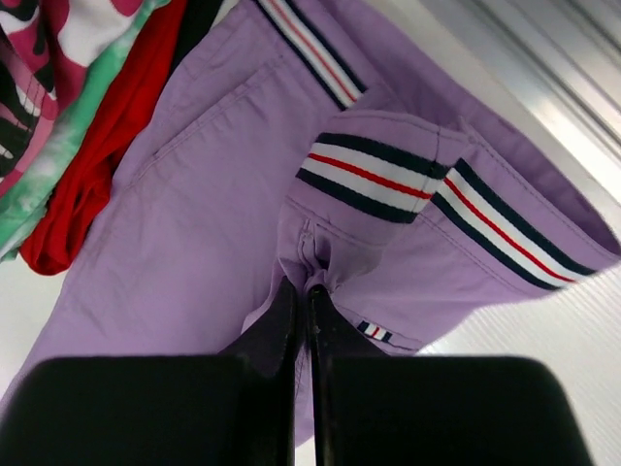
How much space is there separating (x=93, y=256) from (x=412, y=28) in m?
0.316

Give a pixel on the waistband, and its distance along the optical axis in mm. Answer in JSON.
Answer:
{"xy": [388, 177], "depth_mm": 156}

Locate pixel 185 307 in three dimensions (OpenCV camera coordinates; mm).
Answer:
(-98, 58, 301)

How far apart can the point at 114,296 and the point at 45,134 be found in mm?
170

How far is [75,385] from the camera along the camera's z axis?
0.033 meters

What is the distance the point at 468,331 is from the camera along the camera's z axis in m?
0.250

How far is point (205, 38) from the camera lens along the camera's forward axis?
0.823 feet

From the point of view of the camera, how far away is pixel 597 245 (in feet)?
0.621

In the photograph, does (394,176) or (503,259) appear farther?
(503,259)

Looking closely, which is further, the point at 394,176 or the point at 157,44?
the point at 157,44

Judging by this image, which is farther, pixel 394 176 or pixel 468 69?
pixel 468 69

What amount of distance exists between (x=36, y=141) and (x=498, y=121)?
0.847 feet

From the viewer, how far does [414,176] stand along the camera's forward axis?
15.5cm

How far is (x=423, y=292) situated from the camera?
214mm

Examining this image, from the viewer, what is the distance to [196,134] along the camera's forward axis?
257mm

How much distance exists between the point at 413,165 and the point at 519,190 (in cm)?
7.4

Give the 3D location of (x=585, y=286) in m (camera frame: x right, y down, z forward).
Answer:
(0.163, 0.031, 0.220)

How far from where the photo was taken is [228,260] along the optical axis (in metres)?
0.271
